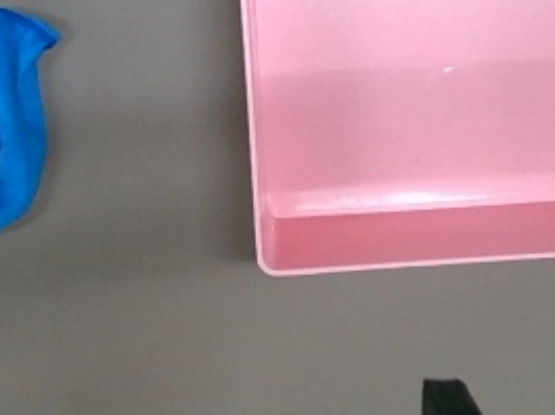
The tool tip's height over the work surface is 48.1cm.
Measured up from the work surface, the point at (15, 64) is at 1.8cm.
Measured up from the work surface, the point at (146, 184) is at 0.0cm.
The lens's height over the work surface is 63.3cm.
